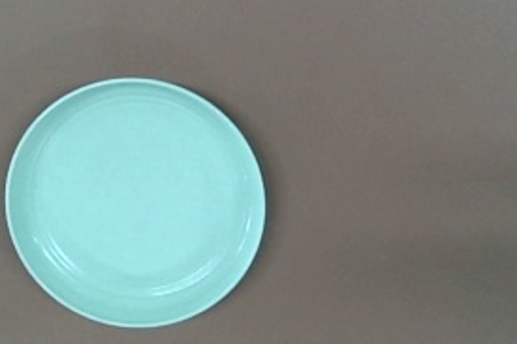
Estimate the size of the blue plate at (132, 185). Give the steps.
Actual span: about 19.8 cm
Edges: (6, 203), (264, 203)
Apparent span = 264 - 6 = 258 px
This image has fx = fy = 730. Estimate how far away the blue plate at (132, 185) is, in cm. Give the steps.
Depth = focal length * actual span / apparent span = 730 * 19.8 / 258 = 56.0 cm
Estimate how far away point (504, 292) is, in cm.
58.3
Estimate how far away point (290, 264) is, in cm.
58.6
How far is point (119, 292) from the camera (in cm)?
58.6
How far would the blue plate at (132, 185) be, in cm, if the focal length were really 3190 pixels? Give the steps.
Depth = focal length * actual span / apparent span = 3190 * 19.8 / 258 = 244.8 cm
